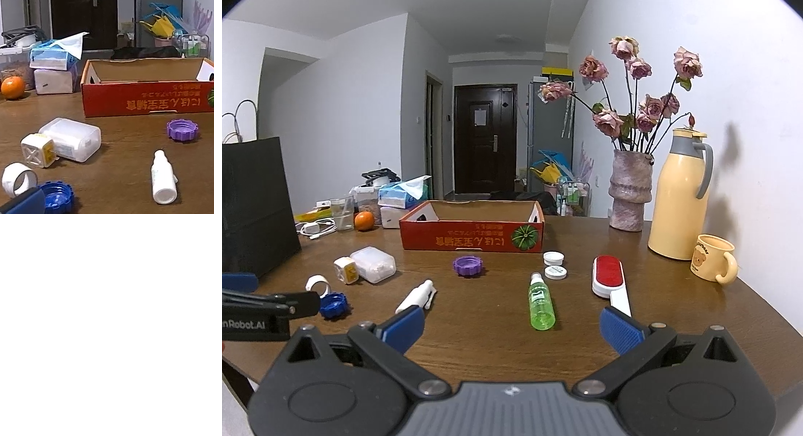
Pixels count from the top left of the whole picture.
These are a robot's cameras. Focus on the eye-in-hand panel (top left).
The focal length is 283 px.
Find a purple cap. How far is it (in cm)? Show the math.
Pixel: (182, 130)
Edges: (166, 130), (198, 130)
Size in pixels = 198 - 166 = 32 px
Physical size ≈ 5.6 cm
Distance = focal length × physical size / size in pixels = 283 × 5.6 / 32 = 49.5 cm
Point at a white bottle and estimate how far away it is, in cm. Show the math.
Pixel: (164, 184)
Edges: (151, 178), (175, 176)
Size in pixels = √((175 - 151)² + (178 - 176)²) = 24 px
Physical size ≈ 3.1 cm
Distance = focal length × physical size / size in pixels = 283 × 3.1 / 24 = 36.6 cm
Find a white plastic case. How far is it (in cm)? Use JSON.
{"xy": [73, 138], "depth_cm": 41.5}
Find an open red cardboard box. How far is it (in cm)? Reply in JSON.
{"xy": [159, 97], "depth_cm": 56.7}
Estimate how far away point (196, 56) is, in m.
2.20
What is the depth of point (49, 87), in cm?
69.8
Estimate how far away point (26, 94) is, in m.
0.71
